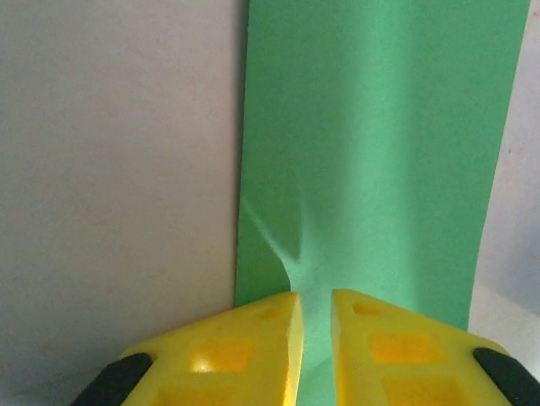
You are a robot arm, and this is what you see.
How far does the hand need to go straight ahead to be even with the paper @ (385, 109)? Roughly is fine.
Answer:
2 cm
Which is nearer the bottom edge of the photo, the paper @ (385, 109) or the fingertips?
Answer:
the fingertips
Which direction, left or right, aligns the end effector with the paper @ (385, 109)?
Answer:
right
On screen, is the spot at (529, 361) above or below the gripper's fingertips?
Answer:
below
